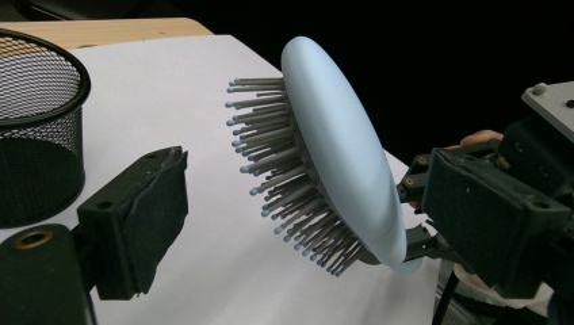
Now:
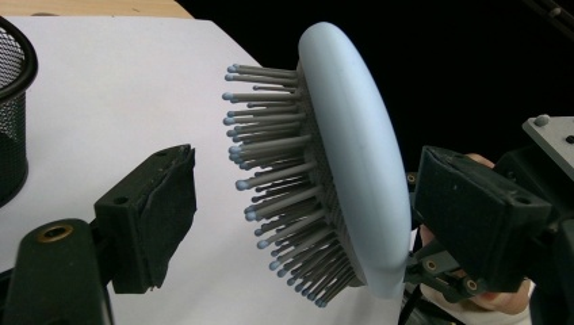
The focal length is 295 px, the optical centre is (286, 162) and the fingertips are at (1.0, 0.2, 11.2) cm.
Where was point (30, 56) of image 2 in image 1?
[84, 77]
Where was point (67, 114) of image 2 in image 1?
[112, 129]
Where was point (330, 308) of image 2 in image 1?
[363, 291]
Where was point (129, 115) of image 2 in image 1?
[164, 126]
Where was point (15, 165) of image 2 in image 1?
[73, 175]
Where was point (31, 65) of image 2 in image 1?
[86, 84]
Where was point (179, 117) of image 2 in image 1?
[207, 124]
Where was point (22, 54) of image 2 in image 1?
[78, 76]
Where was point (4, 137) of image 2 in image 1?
[64, 150]
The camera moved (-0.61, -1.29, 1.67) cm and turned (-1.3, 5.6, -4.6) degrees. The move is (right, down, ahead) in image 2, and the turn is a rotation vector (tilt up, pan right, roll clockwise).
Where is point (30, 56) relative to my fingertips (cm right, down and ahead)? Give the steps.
In image 1: (84, 77)
Lens distortion: small
Without the rotation = (84, 77) rotated by (1.3, -5.6, 4.6) degrees = (45, 44)
Parallax in x = 45 - 30 = 15 px
Pixels from centre = 45 - 286 = -241 px
Depth = (focal length * move right - pixels from centre * move ahead) / parallax = (295 * (-0.61) - (-241) * 1.67) / 15 = (-179.95 - (-402.47)) / 15 = 222.52 / 15 = 14.8 cm
Right of the camera ~ -13.0 cm
Down from the camera ~ -5.4 cm
Offset = (right, down, depth) - fingertips = (-13.0, -5.4, 14.8) - (1.0, 0.2, 11.2) = (-14.0, -5.6, 3.6) cm
Is that point where the fingertips would close? no
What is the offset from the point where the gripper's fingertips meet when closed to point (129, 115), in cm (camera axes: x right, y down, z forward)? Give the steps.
In image 1: (164, 126)
Lens distortion: small
Without the rotation = (164, 126) rotated by (1.3, -5.6, 4.6) degrees = (132, 106)
Parallax in y = 106 - 115 = -9 px, too small to triangulate
Depth by eye ~ 29.3 cm
Right of the camera ~ -15.8 cm
Down from the camera ~ -4.7 cm
Offset = (right, down, depth) - fingertips = (-15.8, -4.7, 29.3) - (1.0, 0.2, 11.2) = (-16.8, -4.9, 18.1) cm
Is that point where the fingertips would close? no
